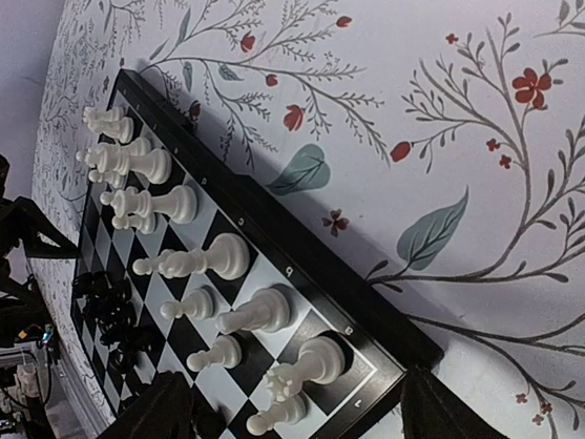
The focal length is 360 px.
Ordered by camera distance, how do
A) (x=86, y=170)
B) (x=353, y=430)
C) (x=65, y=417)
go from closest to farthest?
(x=353, y=430) < (x=86, y=170) < (x=65, y=417)

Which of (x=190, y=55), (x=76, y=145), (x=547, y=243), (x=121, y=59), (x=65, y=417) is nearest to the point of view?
(x=547, y=243)

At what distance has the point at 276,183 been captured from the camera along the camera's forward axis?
0.519 feet

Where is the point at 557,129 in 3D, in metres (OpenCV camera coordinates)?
(0.080, -0.026, 0.085)

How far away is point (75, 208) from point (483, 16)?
41.6 centimetres

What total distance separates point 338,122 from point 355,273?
0.06 m

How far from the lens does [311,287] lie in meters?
0.13

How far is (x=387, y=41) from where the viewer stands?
12.1 cm

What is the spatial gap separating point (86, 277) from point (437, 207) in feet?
0.92

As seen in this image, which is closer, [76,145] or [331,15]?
[331,15]

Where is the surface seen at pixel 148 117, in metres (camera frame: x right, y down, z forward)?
(-0.087, -0.061, 0.198)

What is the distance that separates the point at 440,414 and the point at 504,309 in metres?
0.05

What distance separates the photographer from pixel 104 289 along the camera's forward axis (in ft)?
0.81

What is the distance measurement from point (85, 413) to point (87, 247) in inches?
12.24

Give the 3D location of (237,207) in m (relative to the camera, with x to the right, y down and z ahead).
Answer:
(-0.023, -0.005, 0.149)

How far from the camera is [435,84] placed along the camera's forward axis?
11.0 cm

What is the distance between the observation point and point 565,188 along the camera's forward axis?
0.09 m

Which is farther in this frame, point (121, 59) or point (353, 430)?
point (121, 59)

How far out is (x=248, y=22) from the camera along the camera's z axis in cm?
16.8

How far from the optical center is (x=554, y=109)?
0.280 ft

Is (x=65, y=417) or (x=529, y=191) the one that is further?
(x=65, y=417)

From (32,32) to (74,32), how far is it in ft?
0.79

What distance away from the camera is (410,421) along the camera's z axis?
0.08m
